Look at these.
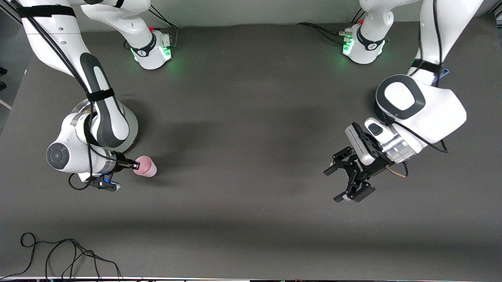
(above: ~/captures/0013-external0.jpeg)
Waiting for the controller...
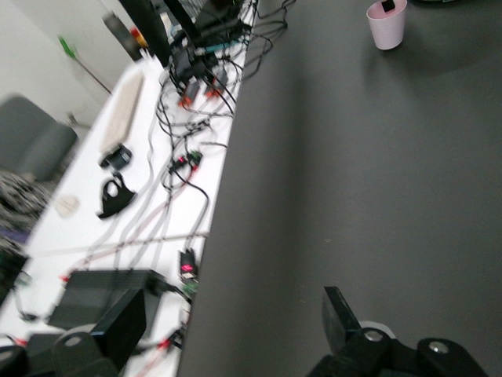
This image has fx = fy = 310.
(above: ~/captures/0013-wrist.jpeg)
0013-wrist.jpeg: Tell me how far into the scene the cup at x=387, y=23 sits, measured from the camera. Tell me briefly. The camera is 65.4 centimeters from the cup at x=387, y=23.
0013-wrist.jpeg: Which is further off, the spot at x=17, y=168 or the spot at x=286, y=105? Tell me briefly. Farther: the spot at x=17, y=168
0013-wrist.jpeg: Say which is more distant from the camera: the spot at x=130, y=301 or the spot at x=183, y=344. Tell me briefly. That would be the spot at x=183, y=344.
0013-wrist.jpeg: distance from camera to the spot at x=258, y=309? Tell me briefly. Roughly 49.2 centimeters.
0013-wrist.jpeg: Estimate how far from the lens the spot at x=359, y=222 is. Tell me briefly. About 50.0 centimeters.
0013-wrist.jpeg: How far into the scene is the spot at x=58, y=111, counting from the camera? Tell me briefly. The depth is 215.8 centimeters.
